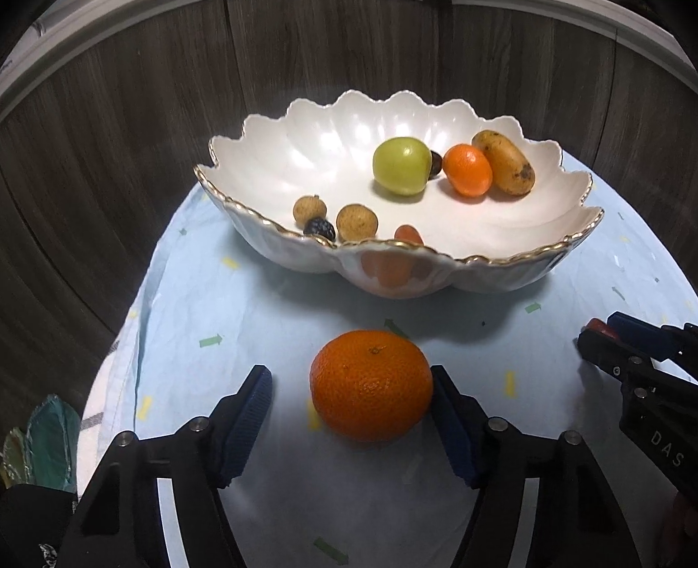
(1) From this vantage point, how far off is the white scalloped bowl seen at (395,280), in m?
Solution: 0.098 m.
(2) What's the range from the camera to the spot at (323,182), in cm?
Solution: 23.7 cm.
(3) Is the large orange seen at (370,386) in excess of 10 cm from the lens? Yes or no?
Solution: No.
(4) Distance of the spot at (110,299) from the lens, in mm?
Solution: 362 mm.
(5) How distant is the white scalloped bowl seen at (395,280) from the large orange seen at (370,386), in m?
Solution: 0.038 m.
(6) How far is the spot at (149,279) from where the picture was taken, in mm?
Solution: 171 mm.
